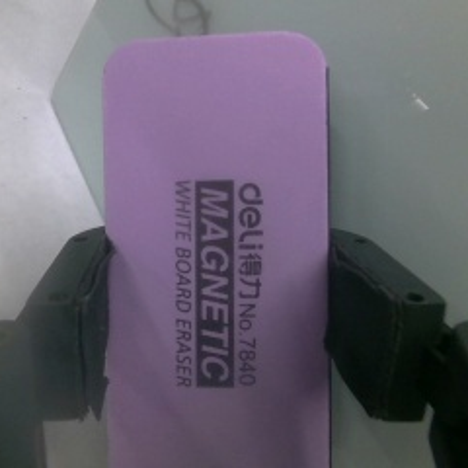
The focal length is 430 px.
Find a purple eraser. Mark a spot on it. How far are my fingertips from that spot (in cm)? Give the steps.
Where the fingertips would meet: pixel (210, 258), depth ~ 11.2 cm
Purple eraser: pixel (215, 98), depth ~ 8.3 cm
Forward = object depth - fingertip depth = 8.3 - 11.2 = -2.9 cm
Right of the fingertips ~ -0.1 cm
Down from the fingertips ~ -3.3 cm
Straight-line distance = sqrt(forward**2 + right**2 + down**2) = sqrt((-2.9)**2 + (-0.1)**2 + (-3.3)**2) = 4.4 cm
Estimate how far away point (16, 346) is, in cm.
6.2
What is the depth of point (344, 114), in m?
0.11
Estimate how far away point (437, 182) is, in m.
0.09
